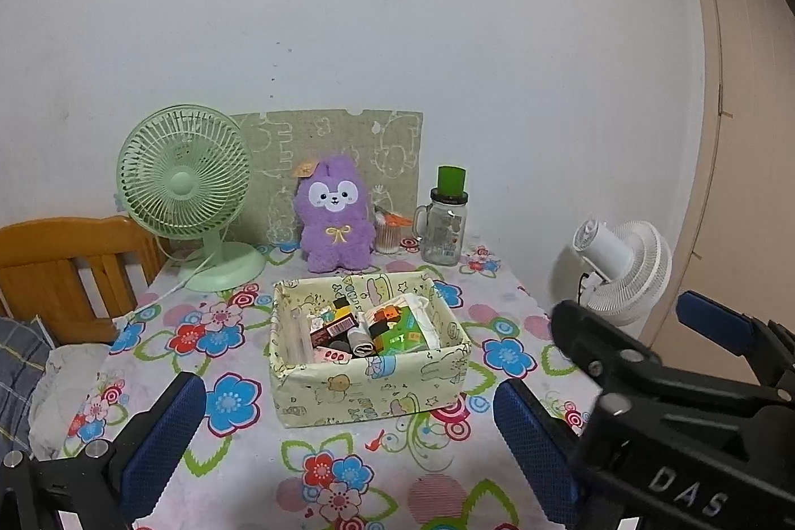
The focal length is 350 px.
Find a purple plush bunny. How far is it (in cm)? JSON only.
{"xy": [332, 209], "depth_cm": 62.3}
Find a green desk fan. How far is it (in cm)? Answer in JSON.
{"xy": [185, 167], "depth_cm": 43.8}
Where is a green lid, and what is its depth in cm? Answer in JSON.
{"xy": [451, 178], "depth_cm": 59.6}
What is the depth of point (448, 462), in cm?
31.2
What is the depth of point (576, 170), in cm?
73.6
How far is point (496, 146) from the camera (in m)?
0.697
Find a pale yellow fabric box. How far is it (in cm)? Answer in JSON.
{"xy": [360, 389], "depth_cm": 32.1}
